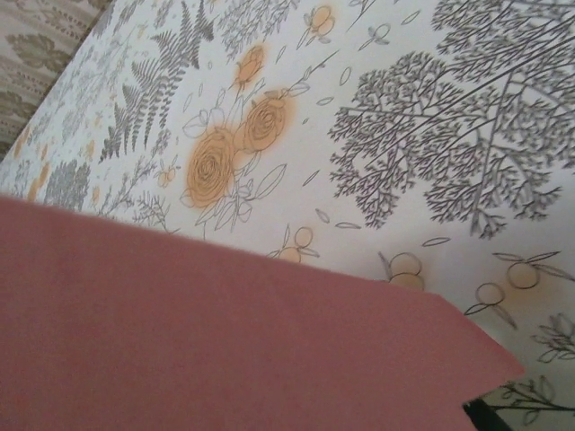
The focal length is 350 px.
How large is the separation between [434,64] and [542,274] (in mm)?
72

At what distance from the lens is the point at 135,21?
311mm

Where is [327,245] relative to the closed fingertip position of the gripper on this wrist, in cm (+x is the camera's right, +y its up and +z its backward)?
(1.2, 2.5, -3.4)

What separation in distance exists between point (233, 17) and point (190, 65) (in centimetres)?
4.3

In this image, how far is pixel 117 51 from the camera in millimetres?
325

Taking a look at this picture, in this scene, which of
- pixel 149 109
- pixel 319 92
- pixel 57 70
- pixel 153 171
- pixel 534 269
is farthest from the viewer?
pixel 57 70

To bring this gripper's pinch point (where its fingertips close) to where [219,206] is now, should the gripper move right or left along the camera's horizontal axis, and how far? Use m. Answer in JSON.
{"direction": "left", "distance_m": 0.036}

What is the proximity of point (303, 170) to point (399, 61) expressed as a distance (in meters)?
0.053

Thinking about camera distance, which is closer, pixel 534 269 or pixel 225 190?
pixel 534 269

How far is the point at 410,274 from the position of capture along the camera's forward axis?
10.5cm

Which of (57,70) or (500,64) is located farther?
(57,70)

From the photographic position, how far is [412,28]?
0.400 ft

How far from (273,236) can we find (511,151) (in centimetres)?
8.8

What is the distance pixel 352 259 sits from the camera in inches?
4.69

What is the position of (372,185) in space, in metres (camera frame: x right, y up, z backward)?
(0.028, 0.010, -0.120)

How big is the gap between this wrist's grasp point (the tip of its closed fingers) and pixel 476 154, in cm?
7.5

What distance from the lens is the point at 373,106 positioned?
0.415 feet

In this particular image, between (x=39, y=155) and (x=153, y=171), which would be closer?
(x=153, y=171)

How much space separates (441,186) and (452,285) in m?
0.029

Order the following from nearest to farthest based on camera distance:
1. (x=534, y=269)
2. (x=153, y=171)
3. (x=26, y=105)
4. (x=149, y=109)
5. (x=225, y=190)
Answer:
(x=534, y=269) → (x=225, y=190) → (x=153, y=171) → (x=149, y=109) → (x=26, y=105)

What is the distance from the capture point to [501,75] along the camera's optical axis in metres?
0.100

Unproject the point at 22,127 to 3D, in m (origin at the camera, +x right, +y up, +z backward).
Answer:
(-0.457, 0.149, -0.592)

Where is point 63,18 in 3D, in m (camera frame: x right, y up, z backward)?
(-0.272, 0.236, -0.416)

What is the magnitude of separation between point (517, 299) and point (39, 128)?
571 mm

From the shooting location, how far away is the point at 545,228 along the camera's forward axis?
0.281 feet

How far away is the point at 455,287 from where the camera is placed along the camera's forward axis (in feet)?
0.316
